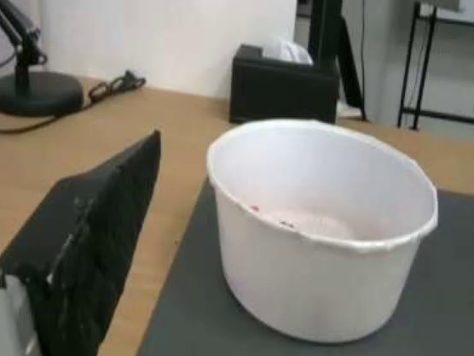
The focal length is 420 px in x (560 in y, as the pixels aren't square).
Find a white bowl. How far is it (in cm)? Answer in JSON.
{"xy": [326, 211], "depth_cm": 51.1}
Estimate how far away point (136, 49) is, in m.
0.843
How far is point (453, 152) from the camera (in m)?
0.778
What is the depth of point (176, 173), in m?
0.581
